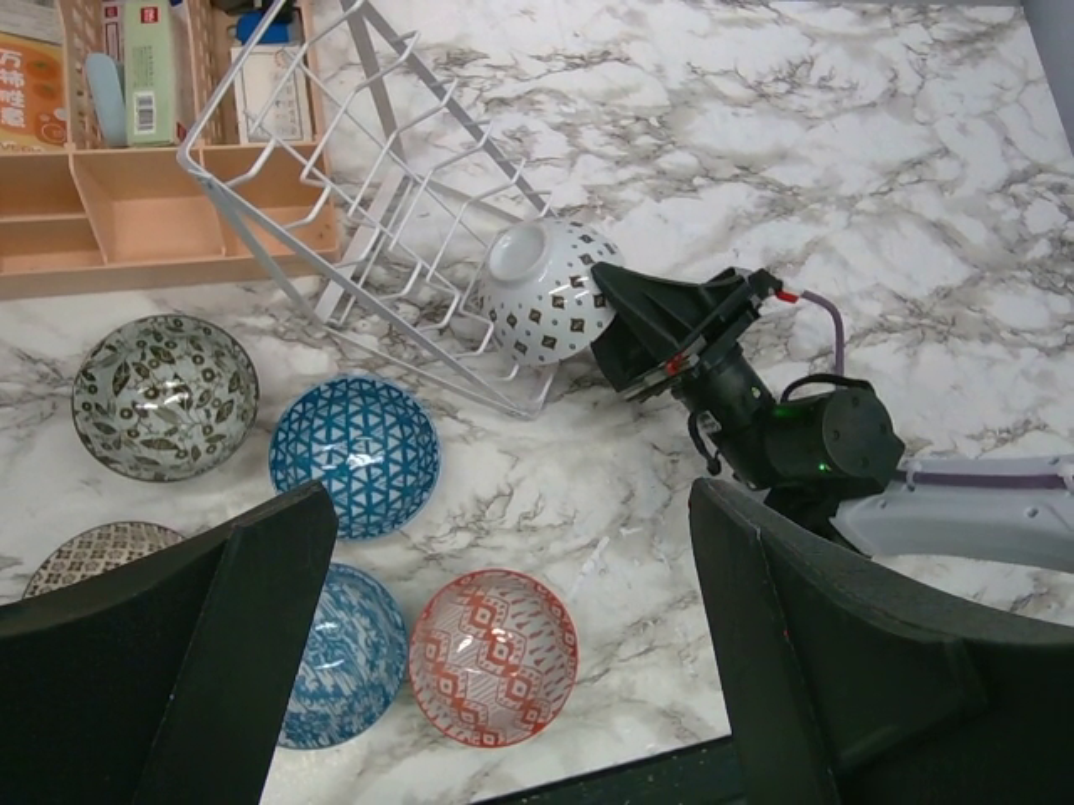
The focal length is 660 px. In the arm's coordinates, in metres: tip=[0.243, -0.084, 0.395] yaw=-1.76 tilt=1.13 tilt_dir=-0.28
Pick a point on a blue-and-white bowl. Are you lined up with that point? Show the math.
Blue-and-white bowl: at (356, 435)
Spot straight below the gripper: (431, 550)
Gap right in the image ≈ -0.061 m
Gap up in the image ≈ 0.085 m
Image right, in the arm's axes = (cos(yaw), sin(yaw)) = (cos(-1.76), sin(-1.76)) = (-0.188, -0.982)
Image up, in the arm's axes = (-sin(yaw), cos(yaw)) = (0.982, -0.188)
Move = gap right * image right + gap up * image up = -0.061 * (-0.188, -0.982) + 0.085 * (0.982, -0.188) = (0.095, 0.044) m
Target = tip + move = (0.243, -0.084) + (0.095, 0.044) = (0.338, -0.040) m
Length of the move = sqrt(0.095^2 + 0.044^2) = 0.105 m
Lined up (within 0.02 m)? 0.105 >= 0.02, so no
